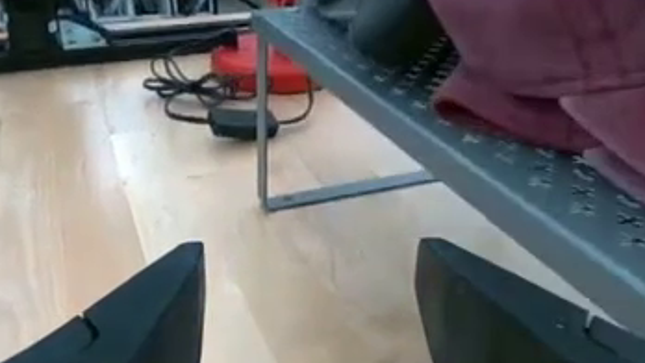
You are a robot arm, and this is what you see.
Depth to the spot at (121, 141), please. 50.3 cm, roughly.
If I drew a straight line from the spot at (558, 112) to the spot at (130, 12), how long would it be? ~233.5 cm
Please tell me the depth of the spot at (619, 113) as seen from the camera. It's about 16.4 cm away.
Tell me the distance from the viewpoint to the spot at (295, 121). About 55.2 cm.
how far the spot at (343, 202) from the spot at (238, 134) It's about 12.2 cm.
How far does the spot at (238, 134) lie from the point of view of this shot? Roughly 50.2 cm from the viewpoint.
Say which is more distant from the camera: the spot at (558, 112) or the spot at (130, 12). Farther: the spot at (130, 12)
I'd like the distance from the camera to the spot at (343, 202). Around 43.6 cm.
